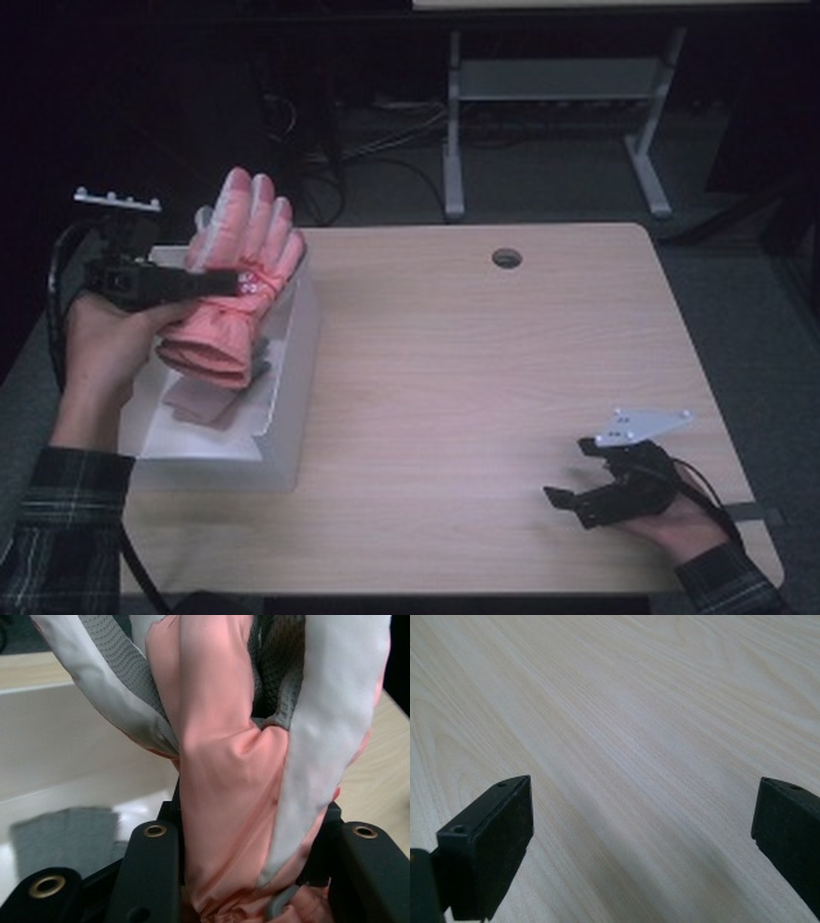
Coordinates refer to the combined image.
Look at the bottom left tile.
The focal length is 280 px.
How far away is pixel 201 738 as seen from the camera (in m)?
0.07

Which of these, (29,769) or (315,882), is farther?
(29,769)

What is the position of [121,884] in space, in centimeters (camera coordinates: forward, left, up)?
(5.6, 1.7, -2.3)

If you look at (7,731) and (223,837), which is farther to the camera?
(7,731)

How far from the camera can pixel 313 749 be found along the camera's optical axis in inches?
2.52

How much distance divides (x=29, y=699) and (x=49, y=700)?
1.2 centimetres

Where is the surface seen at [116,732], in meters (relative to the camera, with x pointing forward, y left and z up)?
(0.286, 0.088, 0.037)

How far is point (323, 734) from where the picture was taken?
6.3 cm

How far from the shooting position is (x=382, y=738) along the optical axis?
51.6 centimetres

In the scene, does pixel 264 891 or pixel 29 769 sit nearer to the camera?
pixel 264 891

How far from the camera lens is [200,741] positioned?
6.7 cm

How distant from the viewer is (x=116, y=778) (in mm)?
337

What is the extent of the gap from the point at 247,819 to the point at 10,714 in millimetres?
217

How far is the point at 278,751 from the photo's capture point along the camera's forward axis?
65 mm

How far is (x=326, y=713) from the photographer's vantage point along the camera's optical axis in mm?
62

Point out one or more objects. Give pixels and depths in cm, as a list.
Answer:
- pink glove (228,782): 6.7 cm

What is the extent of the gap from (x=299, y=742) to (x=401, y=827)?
47.3 cm

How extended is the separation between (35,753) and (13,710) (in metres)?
0.06
